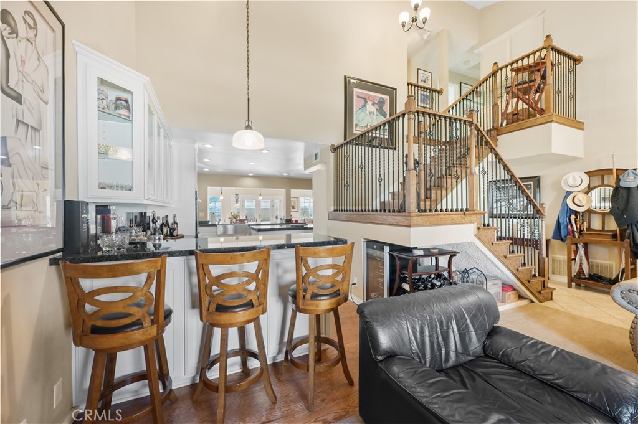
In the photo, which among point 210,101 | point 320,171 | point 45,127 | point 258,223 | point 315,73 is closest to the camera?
point 45,127

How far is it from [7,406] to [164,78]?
122 inches

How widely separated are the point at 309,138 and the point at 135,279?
284 centimetres

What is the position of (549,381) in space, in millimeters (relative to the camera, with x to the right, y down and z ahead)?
(1201, 884, 1353)

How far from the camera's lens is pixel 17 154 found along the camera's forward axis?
1149 millimetres

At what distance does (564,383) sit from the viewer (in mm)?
1301

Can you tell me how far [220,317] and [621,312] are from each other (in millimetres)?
5020

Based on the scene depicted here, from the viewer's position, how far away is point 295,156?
16.8 feet

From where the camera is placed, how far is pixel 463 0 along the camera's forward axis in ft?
19.6

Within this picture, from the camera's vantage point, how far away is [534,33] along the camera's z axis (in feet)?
18.1

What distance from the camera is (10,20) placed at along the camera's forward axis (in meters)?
1.12

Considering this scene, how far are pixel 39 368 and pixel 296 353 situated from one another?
167 cm

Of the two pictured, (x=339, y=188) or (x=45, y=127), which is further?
(x=339, y=188)

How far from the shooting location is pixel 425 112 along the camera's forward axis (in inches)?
116

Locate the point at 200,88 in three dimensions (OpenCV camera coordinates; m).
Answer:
(-1.46, -1.53, 3.20)

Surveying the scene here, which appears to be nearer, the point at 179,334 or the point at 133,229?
the point at 179,334

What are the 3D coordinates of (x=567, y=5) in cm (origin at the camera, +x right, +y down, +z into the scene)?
(473, -393, 493)

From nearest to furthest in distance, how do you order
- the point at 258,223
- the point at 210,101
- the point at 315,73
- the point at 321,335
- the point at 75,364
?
the point at 75,364
the point at 321,335
the point at 210,101
the point at 315,73
the point at 258,223

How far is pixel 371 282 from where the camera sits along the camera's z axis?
385cm

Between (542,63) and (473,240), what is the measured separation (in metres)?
3.66

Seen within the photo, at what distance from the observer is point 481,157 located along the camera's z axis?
11.9 ft

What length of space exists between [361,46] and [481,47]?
4202 mm

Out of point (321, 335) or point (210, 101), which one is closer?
point (321, 335)
